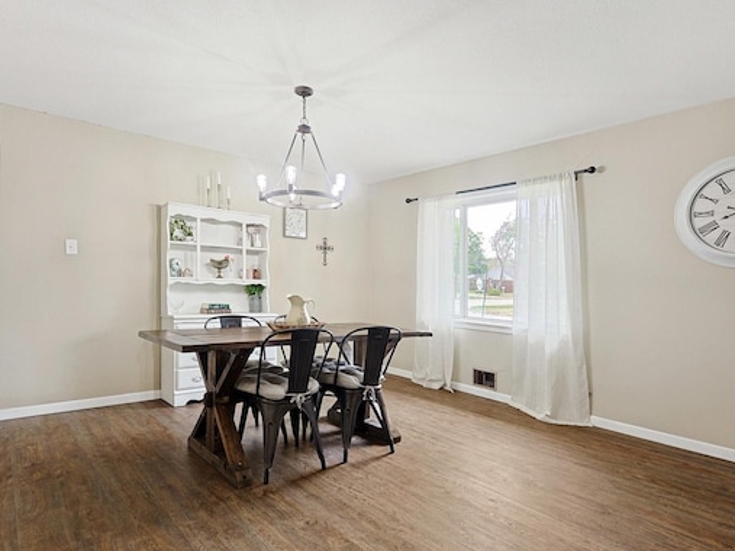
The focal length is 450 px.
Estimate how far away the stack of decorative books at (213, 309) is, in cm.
446.1
